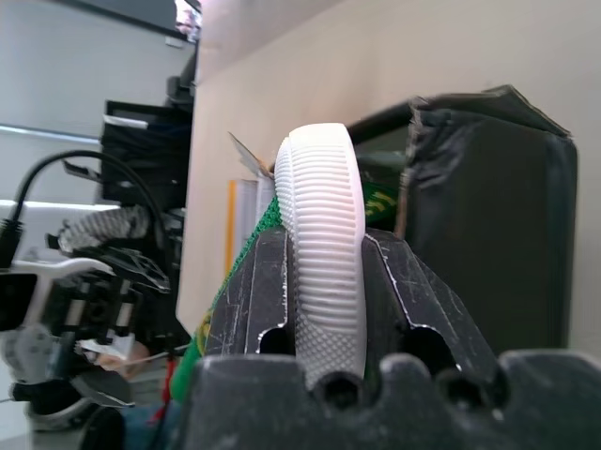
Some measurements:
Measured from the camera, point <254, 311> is 6.2cm away.
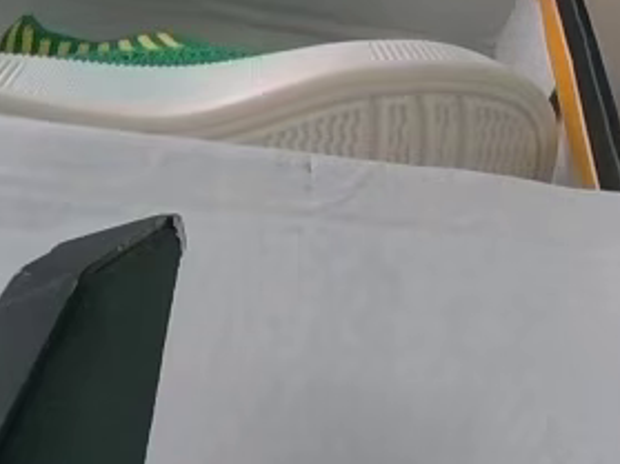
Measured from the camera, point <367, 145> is 19.1cm away.
